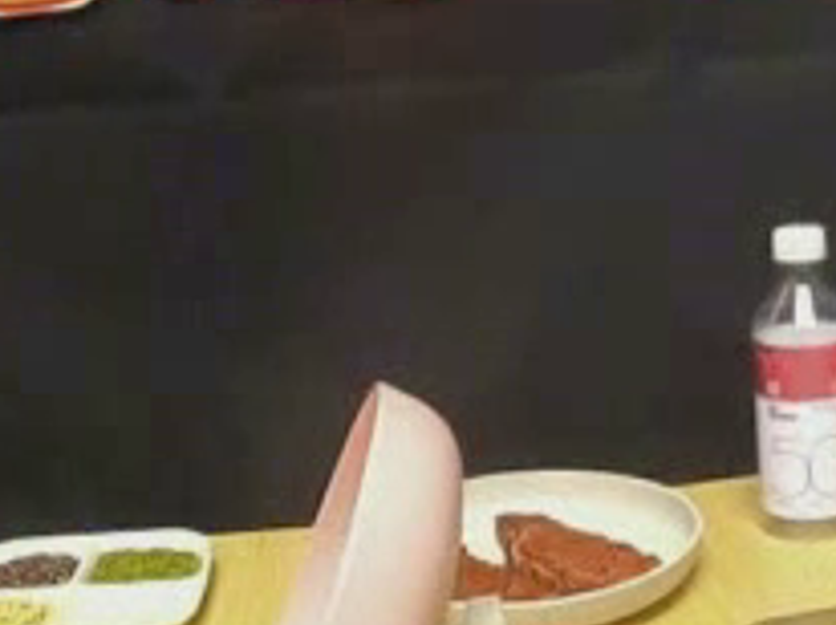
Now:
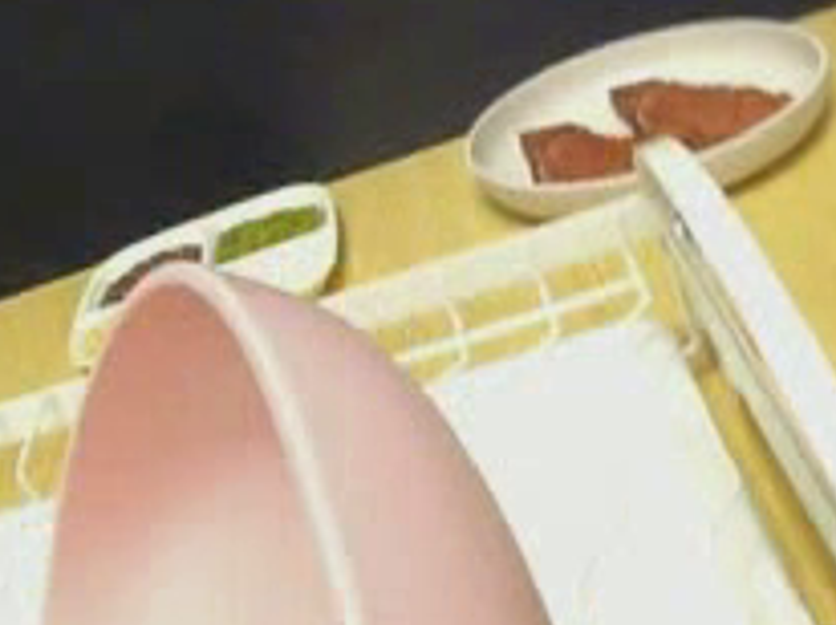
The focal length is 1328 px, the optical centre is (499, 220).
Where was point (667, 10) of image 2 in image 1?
[567, 453]
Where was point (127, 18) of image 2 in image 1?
[69, 324]
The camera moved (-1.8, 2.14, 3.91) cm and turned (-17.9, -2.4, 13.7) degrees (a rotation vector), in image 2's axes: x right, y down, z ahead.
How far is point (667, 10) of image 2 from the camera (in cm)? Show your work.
Same point in image 1: (567, 453)
Lens distortion: too large to triangulate
Depth by eye ≈ 81.7 cm
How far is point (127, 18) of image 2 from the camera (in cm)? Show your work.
Same point in image 1: (69, 324)
Lens distortion: too large to triangulate
Depth by eye ≈ 79.2 cm
